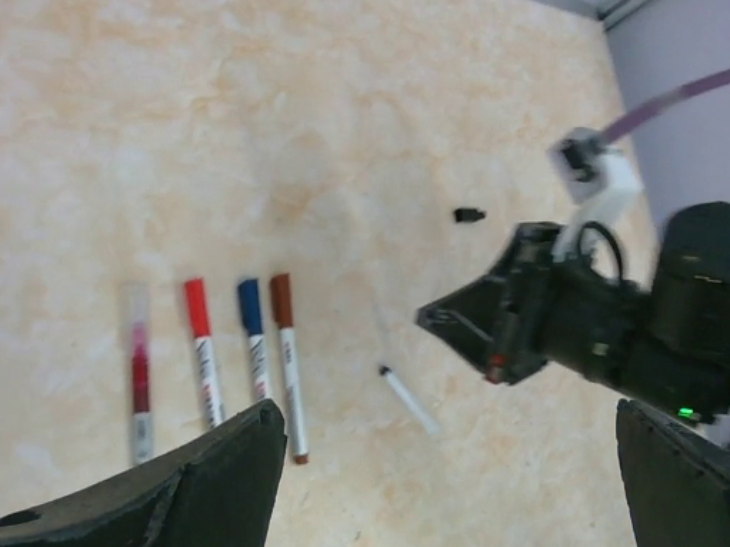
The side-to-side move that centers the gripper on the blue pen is 14.4 cm left.
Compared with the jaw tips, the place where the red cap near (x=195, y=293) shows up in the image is higher.
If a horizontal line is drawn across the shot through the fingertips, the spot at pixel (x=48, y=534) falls below it.
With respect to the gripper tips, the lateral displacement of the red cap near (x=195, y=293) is 17.2 cm left.
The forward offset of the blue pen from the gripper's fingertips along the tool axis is 19.9 cm.
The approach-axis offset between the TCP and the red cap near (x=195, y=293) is 18.1 cm.
